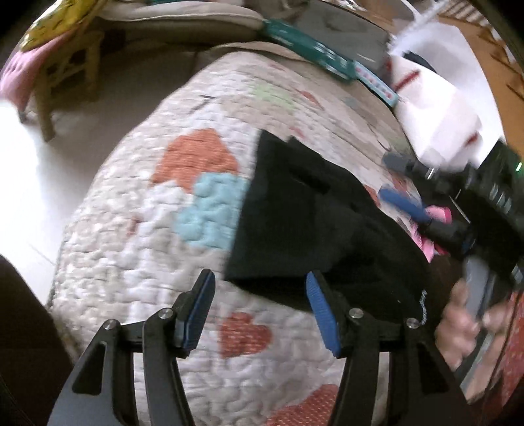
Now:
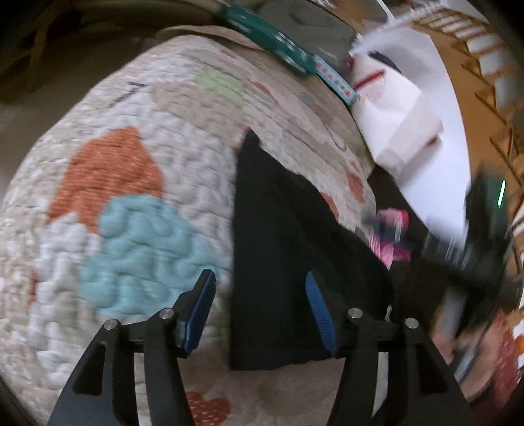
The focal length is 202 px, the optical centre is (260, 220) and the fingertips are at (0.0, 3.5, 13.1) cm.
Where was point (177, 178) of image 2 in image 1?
[247, 163]
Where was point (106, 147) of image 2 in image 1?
[193, 141]
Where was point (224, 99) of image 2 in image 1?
[278, 108]
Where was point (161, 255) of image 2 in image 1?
[235, 211]
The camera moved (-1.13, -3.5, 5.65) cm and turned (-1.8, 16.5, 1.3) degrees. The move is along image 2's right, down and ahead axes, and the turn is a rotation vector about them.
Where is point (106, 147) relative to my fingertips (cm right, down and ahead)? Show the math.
In image 1: (193, 141)
Lens distortion: too large to triangulate
Depth ≈ 11.4 cm
Right of the camera ≈ -12.0 cm
Down from the camera ≈ -5.7 cm
Offset = (right, down, depth) − fingertips = (-12.0, -5.7, 11.4) − (0.0, 3.5, 13.1) = (-12.0, -9.2, -1.7) cm
Between the fingers? no
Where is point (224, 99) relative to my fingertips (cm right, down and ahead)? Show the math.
In image 1: (278, 108)
Lens distortion: too large to triangulate
Depth ≈ 23.4 cm
Right of the camera ≈ -5.0 cm
Down from the camera ≈ -16.3 cm
Offset = (right, down, depth) − fingertips = (-5.0, -16.3, 23.4) − (0.0, 3.5, 13.1) = (-5.0, -19.8, 10.3) cm
Between the fingers? no
